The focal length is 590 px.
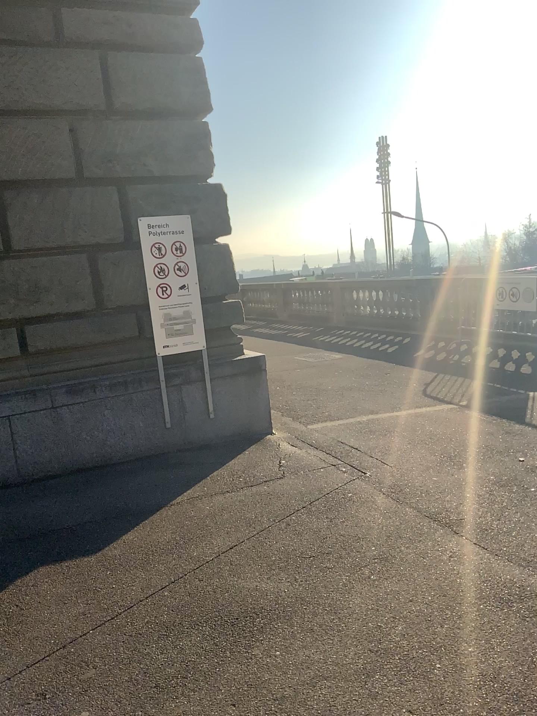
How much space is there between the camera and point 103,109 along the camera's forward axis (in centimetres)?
466

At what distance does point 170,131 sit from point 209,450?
2630 millimetres

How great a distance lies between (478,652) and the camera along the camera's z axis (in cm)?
227

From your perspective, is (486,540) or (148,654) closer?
(148,654)

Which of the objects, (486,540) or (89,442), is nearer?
(486,540)

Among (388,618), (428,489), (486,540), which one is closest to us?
(388,618)

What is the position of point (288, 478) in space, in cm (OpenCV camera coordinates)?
(15, 91, 421)

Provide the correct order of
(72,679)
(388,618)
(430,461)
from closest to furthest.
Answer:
(72,679) < (388,618) < (430,461)

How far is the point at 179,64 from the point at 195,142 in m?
0.61

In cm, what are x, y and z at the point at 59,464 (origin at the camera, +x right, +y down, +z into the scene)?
(-160, 87, 455)

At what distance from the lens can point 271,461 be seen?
15.0 ft

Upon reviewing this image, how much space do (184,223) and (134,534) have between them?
8.12 ft

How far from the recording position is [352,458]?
457cm

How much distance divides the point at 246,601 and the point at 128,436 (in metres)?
2.39

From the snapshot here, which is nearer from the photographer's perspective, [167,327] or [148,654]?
[148,654]

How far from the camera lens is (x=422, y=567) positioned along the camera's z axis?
2.90 m

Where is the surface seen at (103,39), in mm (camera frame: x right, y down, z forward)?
(-1256, -2385, 4559)

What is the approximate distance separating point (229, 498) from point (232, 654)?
5.18ft

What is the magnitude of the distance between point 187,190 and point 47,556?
303 cm

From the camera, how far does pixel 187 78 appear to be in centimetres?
486

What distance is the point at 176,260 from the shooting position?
4797 millimetres

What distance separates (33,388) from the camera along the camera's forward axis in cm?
469

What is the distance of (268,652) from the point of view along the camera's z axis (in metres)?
2.36
